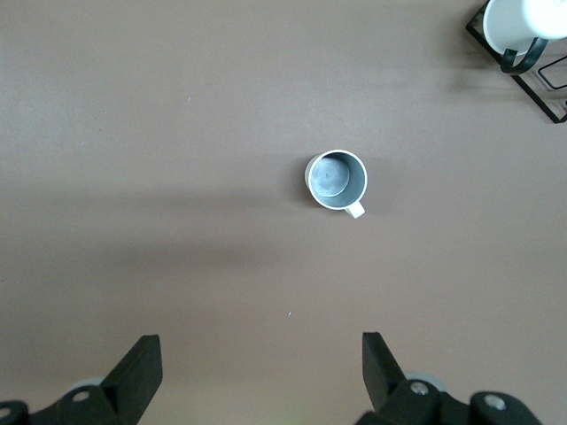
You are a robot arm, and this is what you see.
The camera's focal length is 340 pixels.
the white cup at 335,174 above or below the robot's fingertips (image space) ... above
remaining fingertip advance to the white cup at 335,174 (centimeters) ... 41
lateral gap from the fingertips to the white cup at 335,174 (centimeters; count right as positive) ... 10
